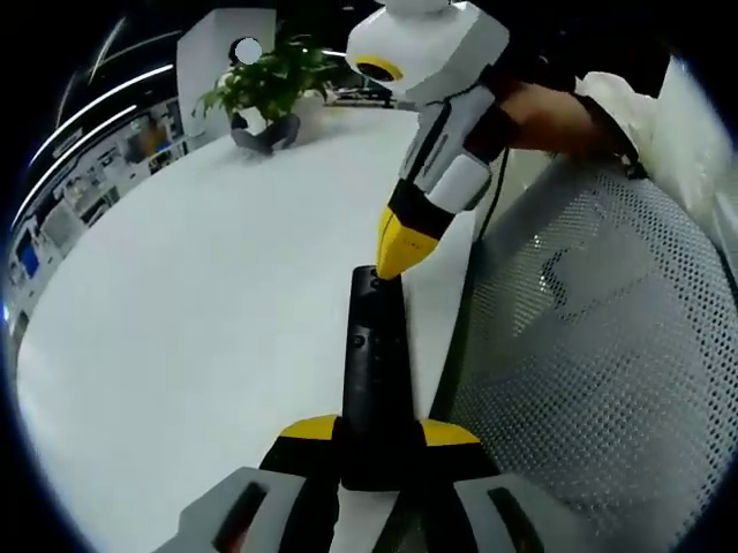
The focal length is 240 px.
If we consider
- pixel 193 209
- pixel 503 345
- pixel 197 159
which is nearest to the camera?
pixel 503 345

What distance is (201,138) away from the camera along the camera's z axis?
169.9cm

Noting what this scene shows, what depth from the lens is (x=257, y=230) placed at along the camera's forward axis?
24.4cm

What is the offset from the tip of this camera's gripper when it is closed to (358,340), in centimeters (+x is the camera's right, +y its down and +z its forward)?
(-1.1, -2.5, 1.2)

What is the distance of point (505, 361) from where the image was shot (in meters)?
0.141

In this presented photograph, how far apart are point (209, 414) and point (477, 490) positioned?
0.159 meters

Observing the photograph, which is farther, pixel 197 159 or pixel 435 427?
pixel 197 159

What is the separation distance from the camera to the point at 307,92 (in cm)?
43.5

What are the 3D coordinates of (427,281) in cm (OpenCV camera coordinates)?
(3.7, -1.1, 19.8)

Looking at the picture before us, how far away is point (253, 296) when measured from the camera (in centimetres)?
18.3

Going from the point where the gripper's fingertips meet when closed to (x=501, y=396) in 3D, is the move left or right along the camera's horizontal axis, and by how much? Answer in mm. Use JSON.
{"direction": "right", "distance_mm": 76}

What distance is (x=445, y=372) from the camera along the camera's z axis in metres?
0.154

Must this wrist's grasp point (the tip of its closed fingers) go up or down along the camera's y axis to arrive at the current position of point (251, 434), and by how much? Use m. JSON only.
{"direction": "down", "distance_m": 0.034}

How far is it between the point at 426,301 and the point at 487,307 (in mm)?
50

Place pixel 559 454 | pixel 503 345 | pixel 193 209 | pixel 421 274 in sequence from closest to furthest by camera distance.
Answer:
1. pixel 559 454
2. pixel 503 345
3. pixel 421 274
4. pixel 193 209

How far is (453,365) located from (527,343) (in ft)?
0.174

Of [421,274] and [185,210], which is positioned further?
[185,210]

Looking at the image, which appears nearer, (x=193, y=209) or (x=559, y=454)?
(x=559, y=454)

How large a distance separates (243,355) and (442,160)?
17.1 centimetres

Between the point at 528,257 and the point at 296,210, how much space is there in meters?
0.255

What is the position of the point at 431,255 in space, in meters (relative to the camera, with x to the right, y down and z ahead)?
(0.046, -0.037, 0.221)

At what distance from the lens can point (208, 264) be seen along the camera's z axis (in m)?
0.207

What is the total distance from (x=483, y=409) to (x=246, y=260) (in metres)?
0.236

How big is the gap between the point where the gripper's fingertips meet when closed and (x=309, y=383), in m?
0.046

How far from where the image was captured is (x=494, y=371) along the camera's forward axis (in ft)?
0.468

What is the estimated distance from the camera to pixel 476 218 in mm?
270

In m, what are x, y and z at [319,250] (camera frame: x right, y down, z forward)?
(-0.058, -0.042, 0.223)
